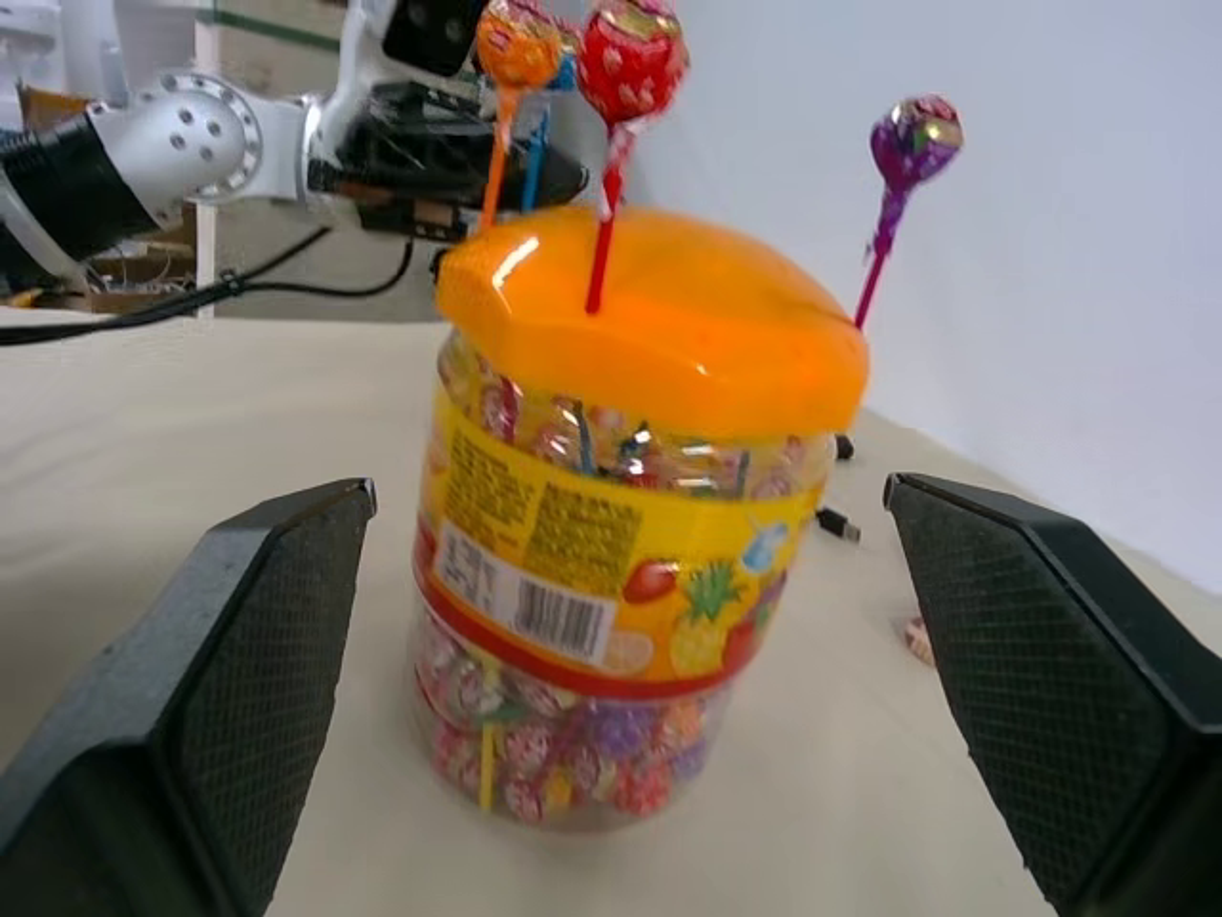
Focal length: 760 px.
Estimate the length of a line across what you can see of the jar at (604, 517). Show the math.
True span ~ 12.2 cm
Edges: (421, 501), (801, 536)
Span in the image = sqrt((801 - 421)**2 + (536 - 501)**2) = 382 px
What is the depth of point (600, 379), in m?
0.200
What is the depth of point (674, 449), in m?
0.208
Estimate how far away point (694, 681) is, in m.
0.245
